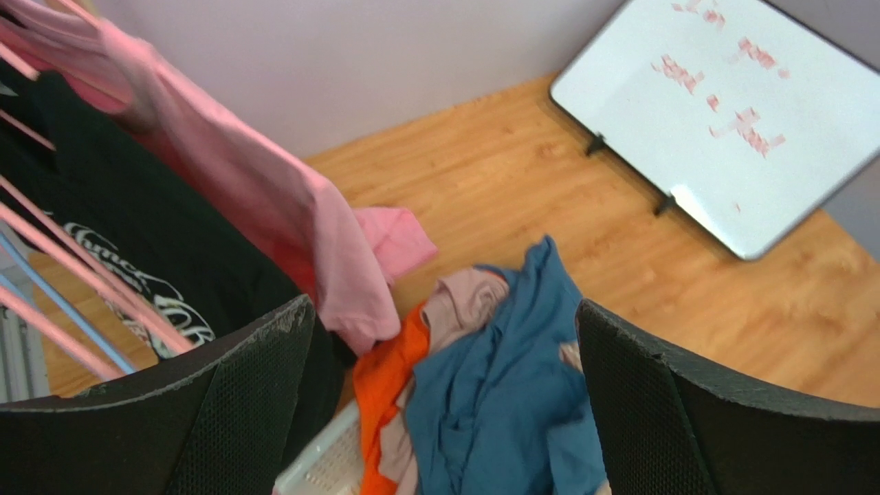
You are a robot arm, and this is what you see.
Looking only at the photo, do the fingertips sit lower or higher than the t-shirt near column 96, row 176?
Lower.
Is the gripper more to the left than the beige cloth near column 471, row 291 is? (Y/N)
Y.
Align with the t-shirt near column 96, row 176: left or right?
Left.
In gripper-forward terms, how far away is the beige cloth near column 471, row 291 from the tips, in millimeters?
188 mm.
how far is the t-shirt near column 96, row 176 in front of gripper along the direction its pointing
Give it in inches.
3.9 in.
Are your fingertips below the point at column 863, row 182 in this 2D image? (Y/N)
Y.
